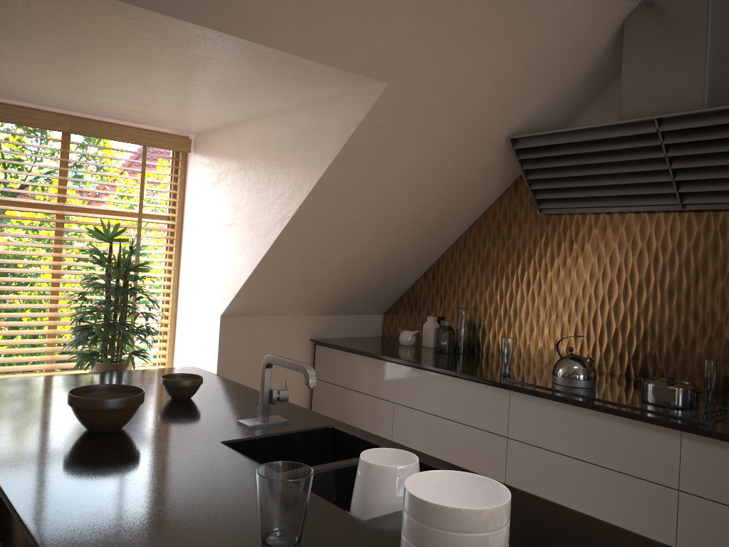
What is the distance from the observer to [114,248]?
3814mm

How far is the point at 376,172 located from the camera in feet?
10.2

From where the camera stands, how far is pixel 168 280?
162 inches

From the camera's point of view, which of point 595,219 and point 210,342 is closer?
point 595,219

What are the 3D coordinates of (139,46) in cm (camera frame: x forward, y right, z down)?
(235, -84, -74)

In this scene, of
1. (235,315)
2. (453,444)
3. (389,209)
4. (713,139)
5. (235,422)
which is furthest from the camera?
(235,315)

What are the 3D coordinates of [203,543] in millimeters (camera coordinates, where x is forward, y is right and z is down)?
(1137, -291, 534)

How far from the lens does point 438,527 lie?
99cm

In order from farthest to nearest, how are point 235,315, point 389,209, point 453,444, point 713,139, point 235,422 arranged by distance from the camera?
point 235,315 > point 389,209 > point 453,444 > point 713,139 > point 235,422

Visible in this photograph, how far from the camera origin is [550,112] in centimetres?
324

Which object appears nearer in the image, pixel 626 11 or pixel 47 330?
pixel 626 11

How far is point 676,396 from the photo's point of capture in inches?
98.0

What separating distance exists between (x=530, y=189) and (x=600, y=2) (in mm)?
996

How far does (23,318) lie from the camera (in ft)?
11.8

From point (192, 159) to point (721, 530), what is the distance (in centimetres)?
337

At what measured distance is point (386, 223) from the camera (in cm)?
351

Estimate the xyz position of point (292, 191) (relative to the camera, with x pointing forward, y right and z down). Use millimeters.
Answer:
(3142, -356, -276)

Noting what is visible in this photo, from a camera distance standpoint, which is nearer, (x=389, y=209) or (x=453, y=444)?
(x=453, y=444)

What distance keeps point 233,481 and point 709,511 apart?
1.72 metres

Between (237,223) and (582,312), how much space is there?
193 cm

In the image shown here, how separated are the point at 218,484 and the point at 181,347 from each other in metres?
2.72

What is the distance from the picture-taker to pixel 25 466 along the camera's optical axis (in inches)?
58.0

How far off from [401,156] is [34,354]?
2.40 meters
